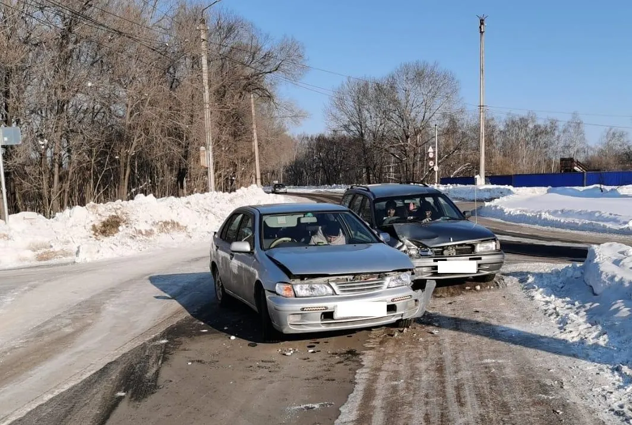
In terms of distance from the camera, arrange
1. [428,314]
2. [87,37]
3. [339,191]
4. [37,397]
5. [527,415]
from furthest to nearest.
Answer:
[339,191] → [87,37] → [428,314] → [37,397] → [527,415]

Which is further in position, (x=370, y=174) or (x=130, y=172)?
(x=370, y=174)

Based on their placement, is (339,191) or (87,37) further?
(339,191)

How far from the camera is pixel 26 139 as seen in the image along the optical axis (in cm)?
2197

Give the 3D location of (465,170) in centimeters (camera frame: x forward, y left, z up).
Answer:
(7406, -2002, 555)

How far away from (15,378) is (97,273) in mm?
6884

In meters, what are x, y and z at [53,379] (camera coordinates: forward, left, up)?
(5.12, 2.43, -1.54)

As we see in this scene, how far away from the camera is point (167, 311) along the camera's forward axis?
25.8 ft

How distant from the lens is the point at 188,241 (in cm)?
1809

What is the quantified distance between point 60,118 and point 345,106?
1875 inches

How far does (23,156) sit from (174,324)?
18.0m

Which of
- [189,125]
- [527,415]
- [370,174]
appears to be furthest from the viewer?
[370,174]

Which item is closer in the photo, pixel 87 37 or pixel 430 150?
pixel 87 37

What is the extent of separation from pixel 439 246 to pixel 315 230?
196 centimetres

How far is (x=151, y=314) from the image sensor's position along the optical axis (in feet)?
25.3

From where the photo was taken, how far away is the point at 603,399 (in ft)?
13.1

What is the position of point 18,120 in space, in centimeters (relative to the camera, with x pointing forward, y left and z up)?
(2131, 1144, 354)

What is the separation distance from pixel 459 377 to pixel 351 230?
2.79 m

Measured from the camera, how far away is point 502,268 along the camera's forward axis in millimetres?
9852

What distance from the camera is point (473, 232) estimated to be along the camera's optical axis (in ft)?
26.8

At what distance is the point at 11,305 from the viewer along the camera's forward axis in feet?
28.1

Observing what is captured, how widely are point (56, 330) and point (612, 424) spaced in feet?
20.4

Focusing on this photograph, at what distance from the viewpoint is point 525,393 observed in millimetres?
4211
